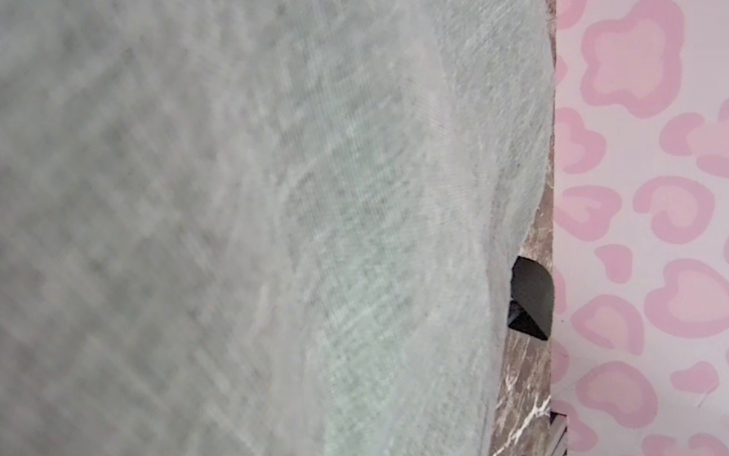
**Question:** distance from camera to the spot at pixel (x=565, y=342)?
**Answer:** around 64.1cm

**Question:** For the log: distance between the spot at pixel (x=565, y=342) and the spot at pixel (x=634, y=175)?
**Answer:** around 18.1cm

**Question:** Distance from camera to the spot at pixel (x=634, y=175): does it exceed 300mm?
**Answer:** yes

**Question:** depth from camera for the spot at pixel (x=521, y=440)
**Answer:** around 53.1cm

